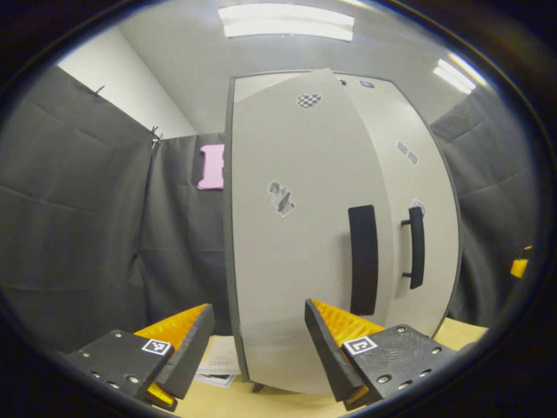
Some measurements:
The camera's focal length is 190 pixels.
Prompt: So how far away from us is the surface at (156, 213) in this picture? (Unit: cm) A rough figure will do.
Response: 87 cm.

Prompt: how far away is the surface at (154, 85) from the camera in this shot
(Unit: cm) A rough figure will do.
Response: 132 cm.

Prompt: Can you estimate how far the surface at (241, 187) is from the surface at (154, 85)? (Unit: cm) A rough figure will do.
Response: 232 cm.

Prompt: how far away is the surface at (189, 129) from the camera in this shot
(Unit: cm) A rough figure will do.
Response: 230 cm.

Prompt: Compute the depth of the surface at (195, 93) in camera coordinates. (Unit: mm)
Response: 1772 mm.

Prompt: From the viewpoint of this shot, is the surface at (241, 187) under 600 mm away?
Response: Yes.

